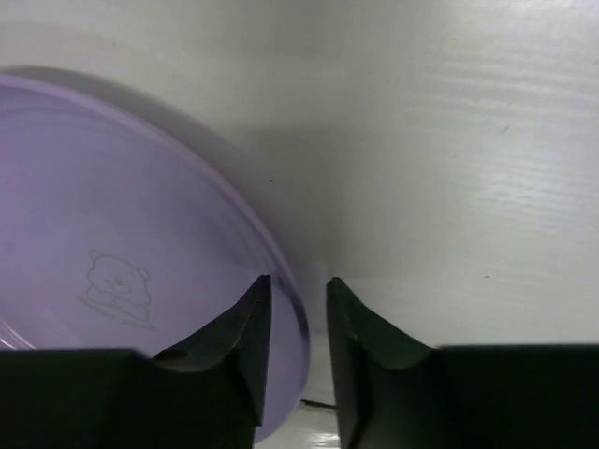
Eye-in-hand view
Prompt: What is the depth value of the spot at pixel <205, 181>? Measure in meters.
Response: The camera is 0.14 meters from the spot at pixel <205, 181>.

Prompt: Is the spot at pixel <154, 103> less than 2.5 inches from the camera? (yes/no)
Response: no

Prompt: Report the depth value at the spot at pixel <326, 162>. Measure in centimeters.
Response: Close to 13 centimeters.

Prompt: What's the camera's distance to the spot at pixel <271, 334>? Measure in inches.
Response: I'd estimate 7 inches.

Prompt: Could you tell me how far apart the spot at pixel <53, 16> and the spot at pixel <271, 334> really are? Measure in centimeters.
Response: Roughly 15 centimeters in a straight line.

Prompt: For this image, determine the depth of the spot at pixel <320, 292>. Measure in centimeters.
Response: 16 centimeters.

